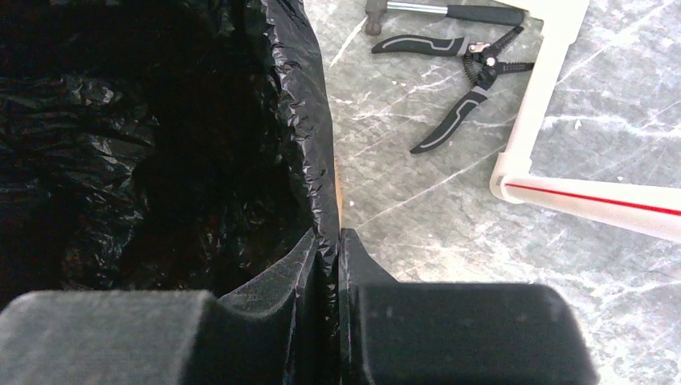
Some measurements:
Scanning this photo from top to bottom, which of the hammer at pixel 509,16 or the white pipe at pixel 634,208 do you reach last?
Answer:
the white pipe
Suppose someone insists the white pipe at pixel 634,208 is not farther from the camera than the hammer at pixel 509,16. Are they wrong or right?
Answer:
right
